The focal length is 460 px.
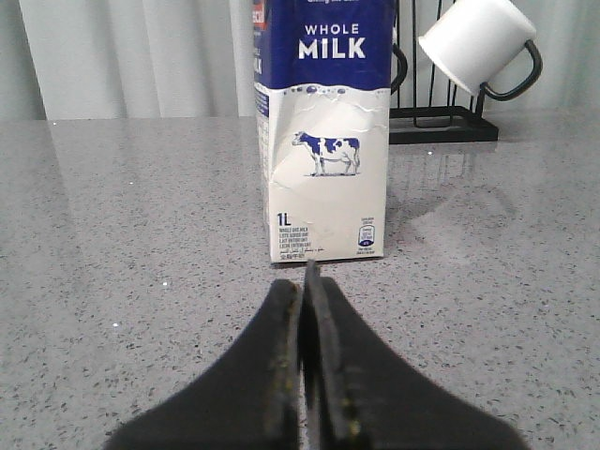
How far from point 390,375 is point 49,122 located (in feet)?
2.46

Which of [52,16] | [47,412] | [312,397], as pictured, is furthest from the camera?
[52,16]

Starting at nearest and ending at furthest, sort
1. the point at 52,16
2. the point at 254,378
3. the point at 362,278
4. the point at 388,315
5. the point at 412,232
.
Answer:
1. the point at 254,378
2. the point at 388,315
3. the point at 362,278
4. the point at 412,232
5. the point at 52,16

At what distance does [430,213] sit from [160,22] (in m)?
0.48

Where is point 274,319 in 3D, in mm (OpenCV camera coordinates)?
(-6, 24, 95)

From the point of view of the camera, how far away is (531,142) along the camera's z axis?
0.54 m

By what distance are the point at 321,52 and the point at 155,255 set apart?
175 mm

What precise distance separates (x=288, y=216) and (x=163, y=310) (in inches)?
3.51

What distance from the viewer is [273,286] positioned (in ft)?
0.38

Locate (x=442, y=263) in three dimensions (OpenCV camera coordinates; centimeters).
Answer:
(9.1, 3.8, 29.6)

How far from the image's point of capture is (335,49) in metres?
0.24

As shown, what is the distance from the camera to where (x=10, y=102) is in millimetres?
697

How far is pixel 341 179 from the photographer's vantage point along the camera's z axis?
10.71 inches

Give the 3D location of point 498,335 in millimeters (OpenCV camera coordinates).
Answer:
(99, 66, 233)

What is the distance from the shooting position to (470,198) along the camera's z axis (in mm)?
392

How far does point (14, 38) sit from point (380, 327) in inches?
27.05

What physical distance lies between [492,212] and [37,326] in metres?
0.32

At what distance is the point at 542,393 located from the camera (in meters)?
0.20

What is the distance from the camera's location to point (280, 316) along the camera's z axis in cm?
9.6

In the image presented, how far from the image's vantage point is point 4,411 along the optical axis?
19.8cm

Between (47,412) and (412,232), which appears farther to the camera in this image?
(412,232)

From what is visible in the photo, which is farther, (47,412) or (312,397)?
(47,412)

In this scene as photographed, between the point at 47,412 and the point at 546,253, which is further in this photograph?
the point at 546,253
